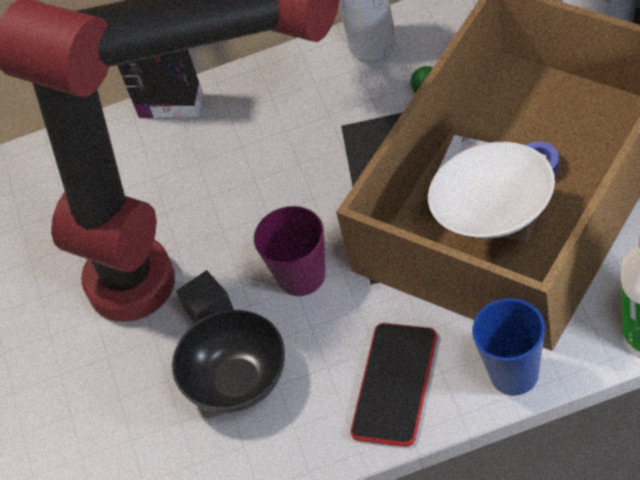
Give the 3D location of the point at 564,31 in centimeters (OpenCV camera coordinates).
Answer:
(29.6, -25.2, 195.0)

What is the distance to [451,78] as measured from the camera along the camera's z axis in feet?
6.343

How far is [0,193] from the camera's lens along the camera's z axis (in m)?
2.058

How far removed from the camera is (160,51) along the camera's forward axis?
1688 millimetres

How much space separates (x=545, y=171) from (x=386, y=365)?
0.920ft

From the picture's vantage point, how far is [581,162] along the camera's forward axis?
192.8cm

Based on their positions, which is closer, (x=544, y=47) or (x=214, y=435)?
(x=214, y=435)

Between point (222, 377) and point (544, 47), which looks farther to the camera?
point (544, 47)

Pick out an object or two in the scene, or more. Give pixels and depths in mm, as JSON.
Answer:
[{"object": "cup", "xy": [510, 339], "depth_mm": 1772}]

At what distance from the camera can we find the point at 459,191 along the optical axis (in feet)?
6.029

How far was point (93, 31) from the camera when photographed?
1.623 m

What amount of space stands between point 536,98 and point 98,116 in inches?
22.96

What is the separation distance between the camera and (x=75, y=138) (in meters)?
1.699

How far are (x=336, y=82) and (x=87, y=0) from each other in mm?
1519

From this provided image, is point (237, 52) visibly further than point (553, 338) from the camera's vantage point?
Yes

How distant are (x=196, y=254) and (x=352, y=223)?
0.241 meters

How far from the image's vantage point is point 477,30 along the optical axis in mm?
1953

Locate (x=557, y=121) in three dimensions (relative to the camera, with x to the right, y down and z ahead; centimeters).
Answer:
(29.0, -14.5, 197.0)
